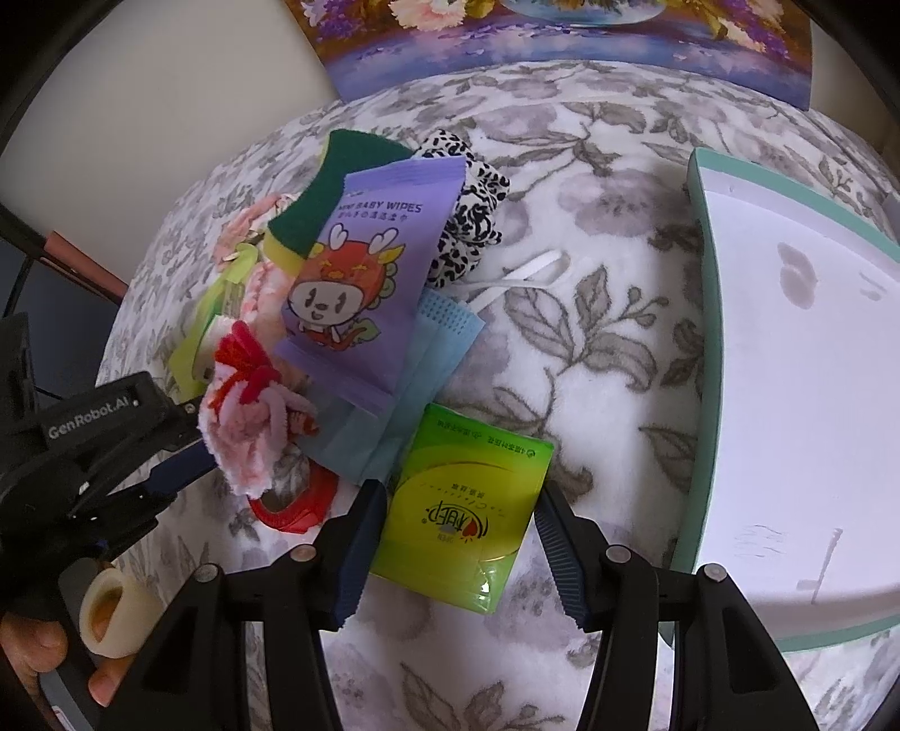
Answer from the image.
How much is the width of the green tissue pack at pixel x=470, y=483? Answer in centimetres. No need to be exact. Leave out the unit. 4
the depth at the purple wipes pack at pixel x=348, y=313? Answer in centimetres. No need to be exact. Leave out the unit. 11
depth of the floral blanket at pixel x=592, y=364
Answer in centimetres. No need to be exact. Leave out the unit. 14
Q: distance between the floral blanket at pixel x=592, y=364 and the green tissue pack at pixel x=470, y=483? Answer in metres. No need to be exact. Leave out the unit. 0.07
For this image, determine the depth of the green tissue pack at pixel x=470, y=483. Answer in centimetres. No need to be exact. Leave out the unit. 11
